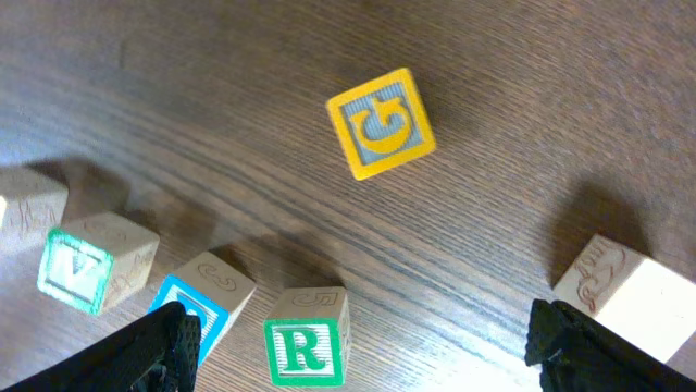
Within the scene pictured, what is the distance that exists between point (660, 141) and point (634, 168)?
14mm

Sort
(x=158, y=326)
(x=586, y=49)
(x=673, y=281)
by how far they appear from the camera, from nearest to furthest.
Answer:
1. (x=158, y=326)
2. (x=673, y=281)
3. (x=586, y=49)

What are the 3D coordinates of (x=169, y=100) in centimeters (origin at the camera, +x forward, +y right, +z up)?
(16.2, -8.1, 4.3)

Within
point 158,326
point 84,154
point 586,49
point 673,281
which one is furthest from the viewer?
point 84,154

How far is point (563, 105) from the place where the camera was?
0.485 feet

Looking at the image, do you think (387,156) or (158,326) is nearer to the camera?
(158,326)

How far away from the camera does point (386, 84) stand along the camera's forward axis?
121mm

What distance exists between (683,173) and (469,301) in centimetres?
10.4

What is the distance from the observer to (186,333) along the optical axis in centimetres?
7.9

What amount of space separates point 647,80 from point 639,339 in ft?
0.334

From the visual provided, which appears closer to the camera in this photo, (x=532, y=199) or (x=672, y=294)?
(x=672, y=294)

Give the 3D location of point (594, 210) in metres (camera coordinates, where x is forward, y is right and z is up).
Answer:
(0.150, 0.107, -0.007)

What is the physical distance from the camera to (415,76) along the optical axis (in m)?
0.150

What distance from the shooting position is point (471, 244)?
6.20 inches

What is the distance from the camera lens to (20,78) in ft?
0.549

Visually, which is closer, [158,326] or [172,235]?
[158,326]

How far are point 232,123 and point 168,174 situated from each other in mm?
41

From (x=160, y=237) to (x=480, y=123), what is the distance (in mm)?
159

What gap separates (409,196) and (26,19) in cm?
19.5

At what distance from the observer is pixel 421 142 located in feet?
0.404

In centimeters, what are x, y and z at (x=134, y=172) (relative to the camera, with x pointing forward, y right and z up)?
(16.9, -10.1, 1.1)

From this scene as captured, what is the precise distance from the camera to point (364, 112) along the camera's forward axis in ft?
0.403

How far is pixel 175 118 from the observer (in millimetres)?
163
